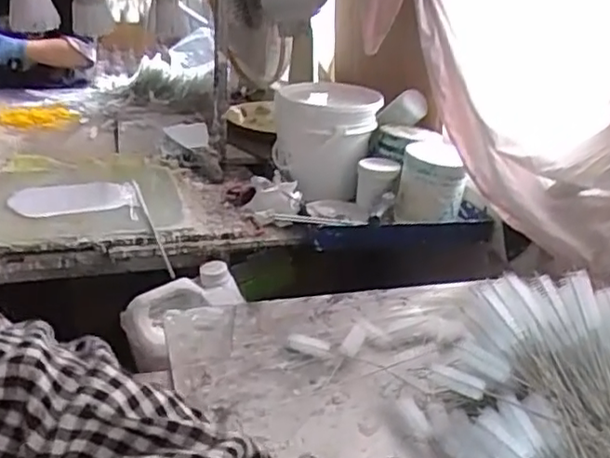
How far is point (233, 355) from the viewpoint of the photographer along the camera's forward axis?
72.5 cm

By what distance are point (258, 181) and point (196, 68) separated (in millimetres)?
1028

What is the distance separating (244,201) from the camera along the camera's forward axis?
1.109 metres

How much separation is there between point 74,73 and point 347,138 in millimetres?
998

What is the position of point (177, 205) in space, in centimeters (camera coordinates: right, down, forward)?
(-21.8, -4.0, 108.7)

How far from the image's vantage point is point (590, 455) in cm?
53.9

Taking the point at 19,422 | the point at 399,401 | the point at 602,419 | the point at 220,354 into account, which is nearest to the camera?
the point at 19,422

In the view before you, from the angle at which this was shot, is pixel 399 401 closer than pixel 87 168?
Yes

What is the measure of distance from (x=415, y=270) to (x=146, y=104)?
729 millimetres

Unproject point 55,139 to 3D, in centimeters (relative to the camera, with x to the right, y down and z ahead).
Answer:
(-52.1, -18.7, 133.0)

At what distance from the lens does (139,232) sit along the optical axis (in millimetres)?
980

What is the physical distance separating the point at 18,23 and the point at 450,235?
793mm

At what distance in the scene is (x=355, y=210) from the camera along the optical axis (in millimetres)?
1087

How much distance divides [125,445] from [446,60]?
84.4 centimetres

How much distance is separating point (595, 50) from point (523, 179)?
0.553 m

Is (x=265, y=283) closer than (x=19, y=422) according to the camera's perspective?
No

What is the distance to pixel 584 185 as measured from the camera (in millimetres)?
829

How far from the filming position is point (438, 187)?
1.016 metres

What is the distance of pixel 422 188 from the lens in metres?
1.034

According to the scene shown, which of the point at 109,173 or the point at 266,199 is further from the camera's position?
the point at 109,173

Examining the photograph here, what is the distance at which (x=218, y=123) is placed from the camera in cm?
125.5

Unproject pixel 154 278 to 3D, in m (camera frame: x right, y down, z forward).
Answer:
(-0.242, 0.080, 1.028)

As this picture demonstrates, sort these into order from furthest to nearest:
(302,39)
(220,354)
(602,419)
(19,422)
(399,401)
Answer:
(302,39) > (220,354) > (399,401) > (602,419) > (19,422)
